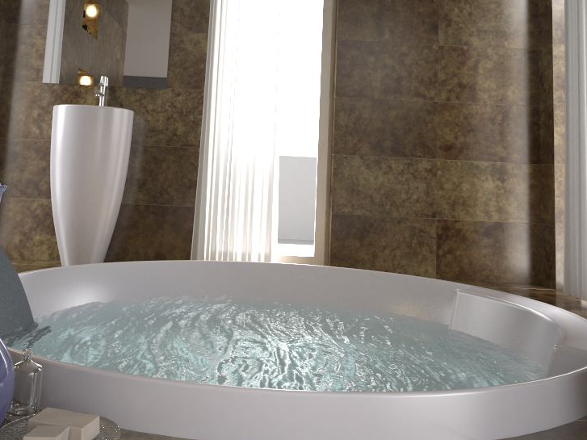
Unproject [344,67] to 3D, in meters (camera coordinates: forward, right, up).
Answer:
(4.28, 0.32, 0.94)

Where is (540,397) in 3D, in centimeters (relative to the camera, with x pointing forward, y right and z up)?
(141, 45, -32)

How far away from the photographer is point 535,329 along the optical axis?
218 cm

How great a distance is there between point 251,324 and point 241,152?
6.47 feet

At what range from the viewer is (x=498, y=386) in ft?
4.46

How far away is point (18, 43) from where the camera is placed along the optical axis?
13.6ft

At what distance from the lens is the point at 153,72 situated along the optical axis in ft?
13.8

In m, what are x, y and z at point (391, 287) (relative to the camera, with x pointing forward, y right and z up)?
(2.82, 0.37, -0.25)

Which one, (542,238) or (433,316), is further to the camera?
(542,238)

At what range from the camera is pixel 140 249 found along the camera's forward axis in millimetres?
4279

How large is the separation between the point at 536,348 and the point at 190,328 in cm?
103

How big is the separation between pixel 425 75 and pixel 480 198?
81cm

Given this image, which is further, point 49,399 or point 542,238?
point 542,238

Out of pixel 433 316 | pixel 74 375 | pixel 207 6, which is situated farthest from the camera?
pixel 207 6

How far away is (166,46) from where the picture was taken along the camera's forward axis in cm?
420

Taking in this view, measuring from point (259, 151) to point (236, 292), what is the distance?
1.53m

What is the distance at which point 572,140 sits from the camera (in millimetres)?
3803

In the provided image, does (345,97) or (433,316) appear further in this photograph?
(345,97)

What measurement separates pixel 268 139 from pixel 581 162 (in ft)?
5.74

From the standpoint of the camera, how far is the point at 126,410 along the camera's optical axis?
128cm

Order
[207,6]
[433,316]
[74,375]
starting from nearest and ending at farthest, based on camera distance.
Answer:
[74,375] → [433,316] → [207,6]

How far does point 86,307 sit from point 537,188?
2953 mm

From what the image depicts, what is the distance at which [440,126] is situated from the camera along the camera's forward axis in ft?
14.2
